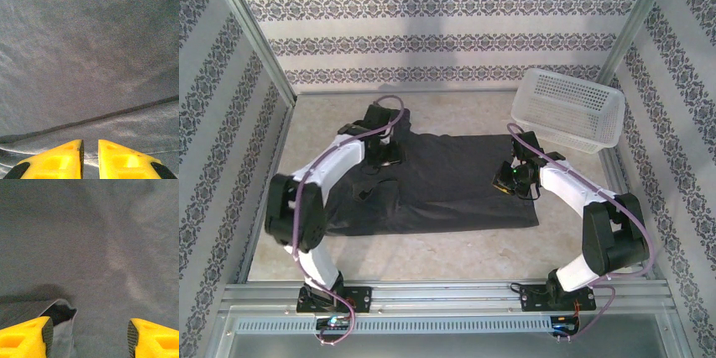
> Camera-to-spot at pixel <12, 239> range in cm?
16.7
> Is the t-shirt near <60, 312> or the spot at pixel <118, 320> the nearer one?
t-shirt near <60, 312>
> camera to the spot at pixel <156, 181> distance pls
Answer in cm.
19.6
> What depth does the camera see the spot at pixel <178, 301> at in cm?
22.6
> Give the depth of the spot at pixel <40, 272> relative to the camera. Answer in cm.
17.8
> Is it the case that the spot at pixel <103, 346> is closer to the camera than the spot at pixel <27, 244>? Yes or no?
No.
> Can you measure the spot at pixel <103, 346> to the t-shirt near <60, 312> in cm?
7.6
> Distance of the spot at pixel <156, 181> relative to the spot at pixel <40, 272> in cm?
17.2
